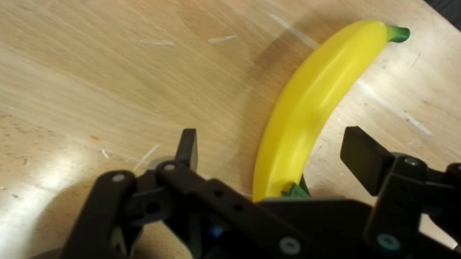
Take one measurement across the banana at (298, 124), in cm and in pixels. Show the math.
Physical size ≈ 13.3 cm
Edge pixels: (253, 185), (376, 21)
Apparent size = √((376 - 253)² + (185 - 21)²) = 205 px
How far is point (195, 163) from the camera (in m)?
0.132
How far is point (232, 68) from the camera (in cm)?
18.5
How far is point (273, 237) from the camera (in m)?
0.069
